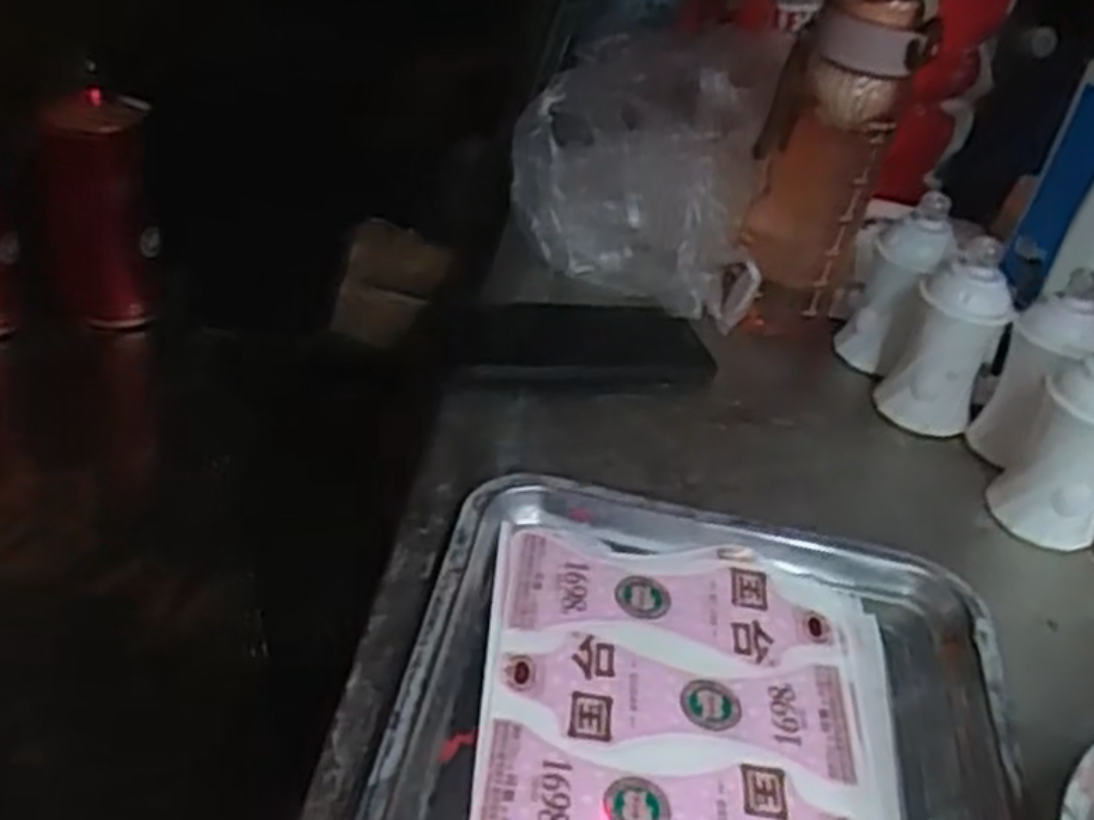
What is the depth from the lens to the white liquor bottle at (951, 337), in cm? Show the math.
Opposite edges: (993, 237), (909, 431)
Physical span across the view: about 12.9 cm
Span in the image = sqrt((993 - 909)^2 + (431 - 237)^2) = 211 px
Focal length: about 1100 px
Depth = focal length * physical span / span in the image = 1100 * 12.9 / 211 = 67.3 cm
